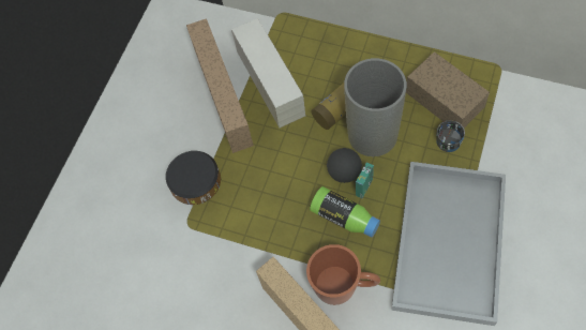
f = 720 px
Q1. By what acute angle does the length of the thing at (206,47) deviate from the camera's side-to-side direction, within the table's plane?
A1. ~70°.

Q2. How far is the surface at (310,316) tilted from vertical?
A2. ~90°.

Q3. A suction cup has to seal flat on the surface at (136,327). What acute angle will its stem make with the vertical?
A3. ~0°.

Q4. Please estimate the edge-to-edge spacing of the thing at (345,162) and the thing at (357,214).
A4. ~0.020 m.

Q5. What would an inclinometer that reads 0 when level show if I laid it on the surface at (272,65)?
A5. ~0°.

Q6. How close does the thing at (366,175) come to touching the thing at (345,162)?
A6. ~0.006 m.

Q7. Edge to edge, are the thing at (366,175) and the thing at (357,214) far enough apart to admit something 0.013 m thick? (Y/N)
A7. Y.

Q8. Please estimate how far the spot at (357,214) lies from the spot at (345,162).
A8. ~0.087 m.

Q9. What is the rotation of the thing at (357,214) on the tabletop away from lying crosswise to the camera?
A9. ~31°.

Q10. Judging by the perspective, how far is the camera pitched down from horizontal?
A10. ~64°.

